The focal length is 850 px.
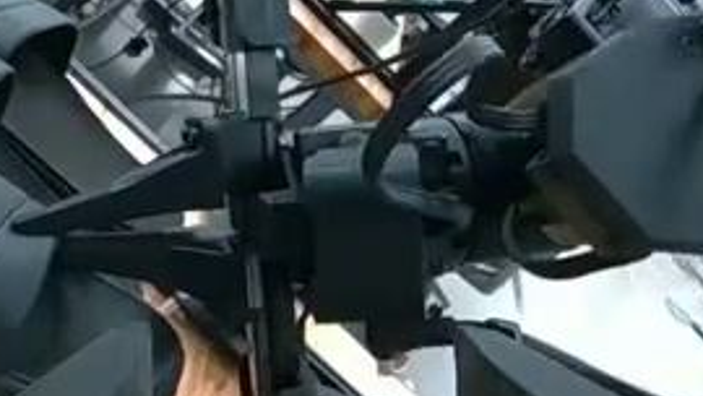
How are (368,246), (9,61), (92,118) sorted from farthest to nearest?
(92,118)
(9,61)
(368,246)

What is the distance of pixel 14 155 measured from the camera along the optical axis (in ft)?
1.404

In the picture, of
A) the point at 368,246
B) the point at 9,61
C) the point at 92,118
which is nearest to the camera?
the point at 368,246

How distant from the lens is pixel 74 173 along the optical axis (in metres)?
0.458

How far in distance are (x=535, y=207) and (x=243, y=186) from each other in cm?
10.6

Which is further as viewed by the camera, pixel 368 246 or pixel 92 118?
pixel 92 118

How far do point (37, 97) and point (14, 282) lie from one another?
0.215 metres

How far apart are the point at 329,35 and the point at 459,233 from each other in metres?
1.503

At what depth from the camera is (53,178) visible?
44.4cm

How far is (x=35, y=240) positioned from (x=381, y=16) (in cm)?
178.7

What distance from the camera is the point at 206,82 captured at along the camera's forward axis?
2912mm

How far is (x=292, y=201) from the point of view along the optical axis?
0.305 m

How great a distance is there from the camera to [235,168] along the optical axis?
0.303m

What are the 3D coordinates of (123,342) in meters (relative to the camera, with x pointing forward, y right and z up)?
(0.097, -0.027, -0.017)

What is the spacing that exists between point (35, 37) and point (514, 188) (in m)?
0.299

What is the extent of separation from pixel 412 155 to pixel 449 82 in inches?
1.12

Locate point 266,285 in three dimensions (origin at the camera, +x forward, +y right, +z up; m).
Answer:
(0.314, -0.033, -0.033)

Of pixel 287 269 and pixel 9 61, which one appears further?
pixel 9 61

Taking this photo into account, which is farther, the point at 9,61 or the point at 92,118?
the point at 92,118

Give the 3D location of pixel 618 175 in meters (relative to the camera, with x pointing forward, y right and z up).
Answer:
(0.271, 0.080, 0.006)

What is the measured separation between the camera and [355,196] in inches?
11.91

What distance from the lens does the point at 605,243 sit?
0.287m

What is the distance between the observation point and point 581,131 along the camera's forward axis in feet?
0.888
